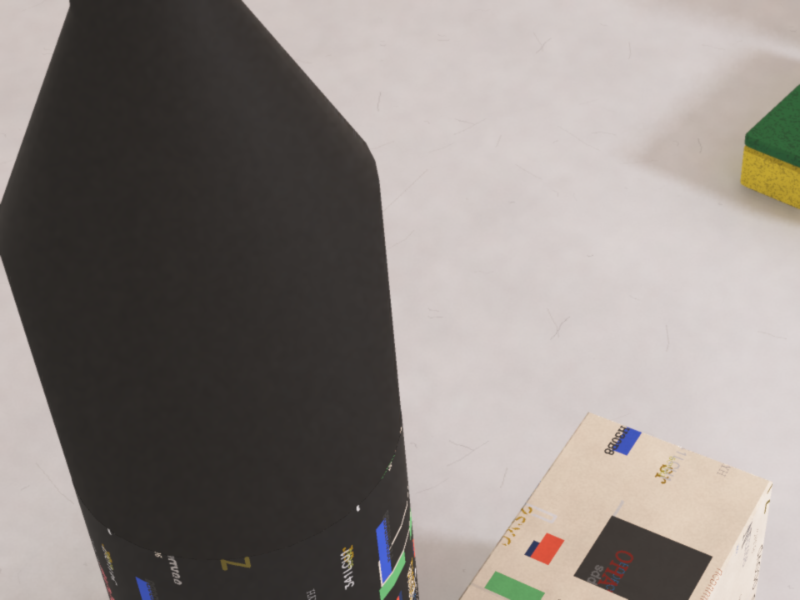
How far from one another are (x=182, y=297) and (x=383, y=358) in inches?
2.64

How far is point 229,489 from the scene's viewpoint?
0.354m

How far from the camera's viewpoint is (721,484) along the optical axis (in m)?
0.479

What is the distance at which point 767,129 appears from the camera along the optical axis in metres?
0.689

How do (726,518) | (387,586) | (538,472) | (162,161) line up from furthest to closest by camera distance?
(538,472) → (726,518) → (387,586) → (162,161)

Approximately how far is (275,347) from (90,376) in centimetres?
4.2

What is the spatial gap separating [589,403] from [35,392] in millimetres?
229

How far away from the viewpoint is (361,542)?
39.0 centimetres

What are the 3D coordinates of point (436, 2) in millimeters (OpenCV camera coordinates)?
(20, -164, 842)

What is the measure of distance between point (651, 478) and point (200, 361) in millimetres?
203

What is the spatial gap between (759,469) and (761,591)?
0.057 meters

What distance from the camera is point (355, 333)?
0.348 metres

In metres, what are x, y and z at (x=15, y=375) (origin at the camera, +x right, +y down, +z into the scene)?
(-0.162, 0.032, 0.646)

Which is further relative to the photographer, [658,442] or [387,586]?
[658,442]

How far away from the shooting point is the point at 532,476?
1.925 feet

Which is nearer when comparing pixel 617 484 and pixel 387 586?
pixel 387 586

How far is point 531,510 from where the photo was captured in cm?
47.6

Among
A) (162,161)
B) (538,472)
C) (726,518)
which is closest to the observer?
(162,161)

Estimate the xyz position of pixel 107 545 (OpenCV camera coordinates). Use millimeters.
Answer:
(-74, 62, 388)

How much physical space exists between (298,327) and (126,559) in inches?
3.66

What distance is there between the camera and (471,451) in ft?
1.962

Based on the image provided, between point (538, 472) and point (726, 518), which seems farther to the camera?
point (538, 472)

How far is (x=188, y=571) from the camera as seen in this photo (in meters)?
0.376
